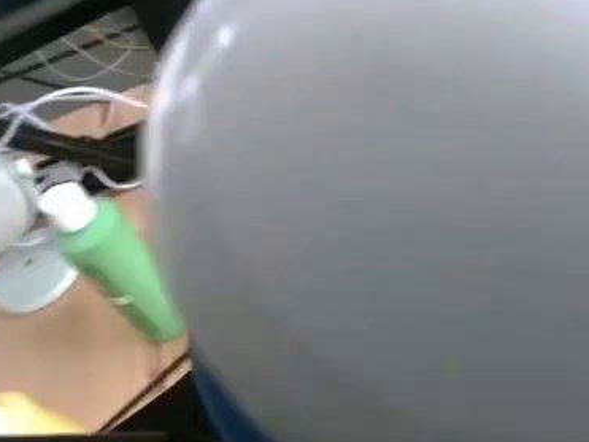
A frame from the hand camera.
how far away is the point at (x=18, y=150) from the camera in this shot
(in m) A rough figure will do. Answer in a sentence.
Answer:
The camera sees the point at (x=18, y=150) at a depth of 0.52 meters.
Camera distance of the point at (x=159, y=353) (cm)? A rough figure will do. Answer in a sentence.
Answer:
From the viewpoint of this photo, the point at (x=159, y=353) is 44 centimeters away.
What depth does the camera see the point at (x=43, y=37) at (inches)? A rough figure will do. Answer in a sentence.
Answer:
In camera coordinates, the point at (x=43, y=37) has a depth of 33 inches.
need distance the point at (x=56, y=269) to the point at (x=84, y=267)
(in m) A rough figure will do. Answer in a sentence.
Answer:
Measured point to point, the point at (x=56, y=269) and the point at (x=84, y=267) are 0.19 meters apart.
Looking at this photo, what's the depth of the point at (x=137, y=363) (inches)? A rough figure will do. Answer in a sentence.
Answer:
From the viewpoint of this photo, the point at (x=137, y=363) is 17 inches away.
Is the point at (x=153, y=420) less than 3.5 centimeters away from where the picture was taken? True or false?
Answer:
false
